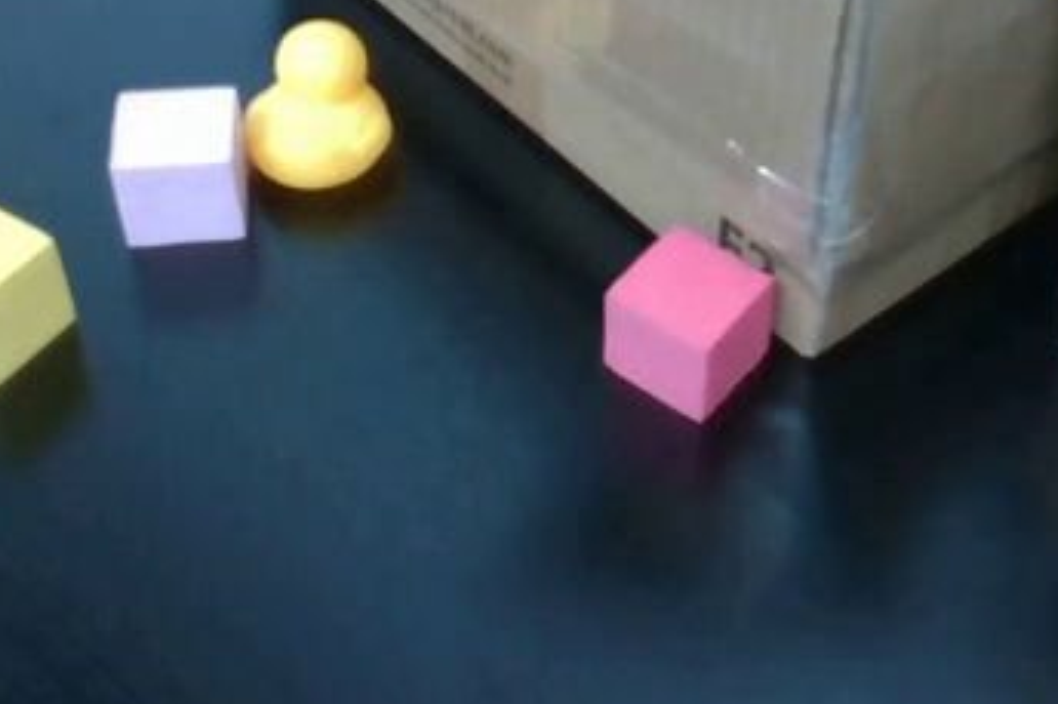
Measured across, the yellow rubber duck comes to 4.2 cm.
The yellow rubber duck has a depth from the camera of 60.8 cm.
